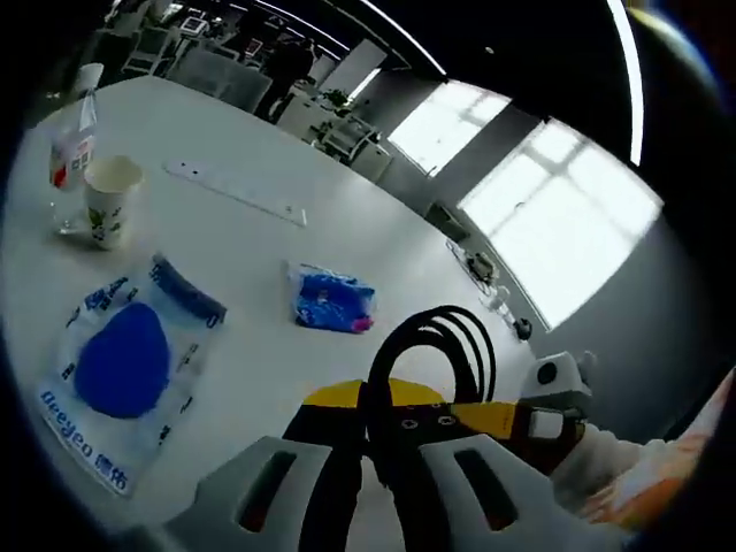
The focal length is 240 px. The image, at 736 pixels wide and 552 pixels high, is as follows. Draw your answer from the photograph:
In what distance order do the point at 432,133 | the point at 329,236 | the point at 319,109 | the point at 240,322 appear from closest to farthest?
the point at 240,322, the point at 329,236, the point at 319,109, the point at 432,133

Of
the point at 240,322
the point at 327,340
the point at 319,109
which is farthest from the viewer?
the point at 319,109

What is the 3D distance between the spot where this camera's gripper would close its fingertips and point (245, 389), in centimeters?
14.0

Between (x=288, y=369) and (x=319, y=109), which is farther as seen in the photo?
(x=319, y=109)

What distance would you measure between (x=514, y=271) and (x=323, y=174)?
2060 mm

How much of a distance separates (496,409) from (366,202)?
0.757 metres

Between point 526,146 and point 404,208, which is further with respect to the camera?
point 526,146

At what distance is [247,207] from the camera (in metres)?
0.352

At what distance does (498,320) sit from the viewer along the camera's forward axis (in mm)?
1087

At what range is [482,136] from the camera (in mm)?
2587

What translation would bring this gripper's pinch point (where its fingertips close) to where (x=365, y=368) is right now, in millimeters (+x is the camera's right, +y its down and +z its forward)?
(-12, 75, 183)

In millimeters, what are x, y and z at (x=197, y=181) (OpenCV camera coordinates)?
(-288, -150, 294)

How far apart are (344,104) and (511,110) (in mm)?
2338

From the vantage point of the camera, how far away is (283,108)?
2.234m

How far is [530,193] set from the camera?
6.811ft

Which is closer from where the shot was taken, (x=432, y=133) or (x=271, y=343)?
(x=271, y=343)

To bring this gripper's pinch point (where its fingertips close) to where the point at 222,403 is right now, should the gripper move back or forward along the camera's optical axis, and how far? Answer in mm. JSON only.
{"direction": "forward", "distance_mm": 31}

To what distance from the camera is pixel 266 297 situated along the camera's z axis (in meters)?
0.272

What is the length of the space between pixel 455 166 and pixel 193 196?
312.7 centimetres

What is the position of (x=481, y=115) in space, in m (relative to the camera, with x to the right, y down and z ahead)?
(1.491, -2.238, 2.675)

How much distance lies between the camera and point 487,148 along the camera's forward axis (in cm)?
251.1

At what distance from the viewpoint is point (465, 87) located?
9.830 ft

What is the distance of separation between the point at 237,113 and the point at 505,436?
38.44 inches

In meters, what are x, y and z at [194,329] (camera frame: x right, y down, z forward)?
(-0.164, 0.050, 0.172)

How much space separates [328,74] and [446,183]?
3781mm

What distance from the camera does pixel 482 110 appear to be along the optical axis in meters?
2.677

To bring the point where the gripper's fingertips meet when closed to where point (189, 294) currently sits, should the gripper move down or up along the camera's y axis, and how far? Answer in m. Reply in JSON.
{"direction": "up", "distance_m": 0.031}
